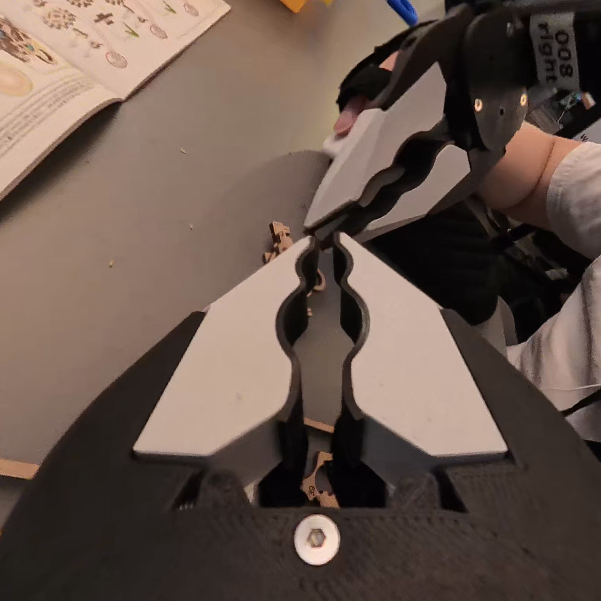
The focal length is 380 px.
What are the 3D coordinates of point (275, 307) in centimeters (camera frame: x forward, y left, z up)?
(9.8, 0.6, -0.1)

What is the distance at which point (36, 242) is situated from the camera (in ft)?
0.493

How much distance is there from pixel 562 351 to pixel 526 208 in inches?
6.89

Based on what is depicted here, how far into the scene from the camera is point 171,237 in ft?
0.598

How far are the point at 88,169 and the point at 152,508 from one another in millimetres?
159

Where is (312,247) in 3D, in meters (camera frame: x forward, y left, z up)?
(0.122, -0.005, 0.018)

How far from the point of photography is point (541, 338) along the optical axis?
37.9 centimetres

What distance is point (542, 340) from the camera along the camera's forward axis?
37.7 centimetres

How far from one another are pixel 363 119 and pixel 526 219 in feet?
1.159

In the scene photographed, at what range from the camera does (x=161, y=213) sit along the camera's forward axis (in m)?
0.184

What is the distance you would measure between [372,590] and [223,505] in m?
0.024

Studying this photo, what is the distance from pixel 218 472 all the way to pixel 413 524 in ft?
0.101

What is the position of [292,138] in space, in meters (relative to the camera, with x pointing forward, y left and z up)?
(0.264, 0.005, 0.115)

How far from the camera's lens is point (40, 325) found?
0.464 feet

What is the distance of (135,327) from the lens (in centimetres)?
15.9

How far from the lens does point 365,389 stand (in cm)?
7.6

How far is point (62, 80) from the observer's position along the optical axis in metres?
0.164
